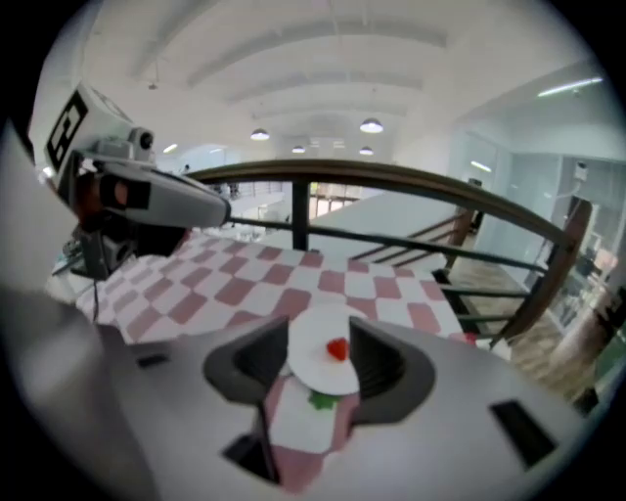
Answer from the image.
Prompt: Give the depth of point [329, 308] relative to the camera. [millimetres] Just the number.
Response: 254

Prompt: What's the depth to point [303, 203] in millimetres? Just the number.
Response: 473

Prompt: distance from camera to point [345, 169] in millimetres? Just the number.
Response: 404

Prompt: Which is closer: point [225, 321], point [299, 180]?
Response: point [225, 321]

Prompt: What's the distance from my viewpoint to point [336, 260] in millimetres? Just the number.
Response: 409

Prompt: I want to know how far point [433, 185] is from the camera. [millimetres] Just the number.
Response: 351

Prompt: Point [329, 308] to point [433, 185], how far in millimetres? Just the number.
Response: 450

